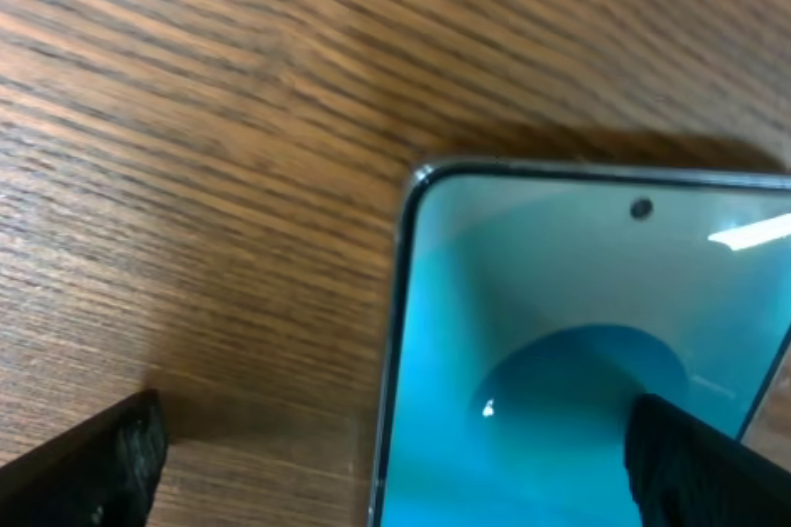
(1) In the wrist camera image, what side-to-side and up-down translation aligns the tool tip with the phone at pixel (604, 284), in centimeters?
Solution: 3.2 right / 2.7 up
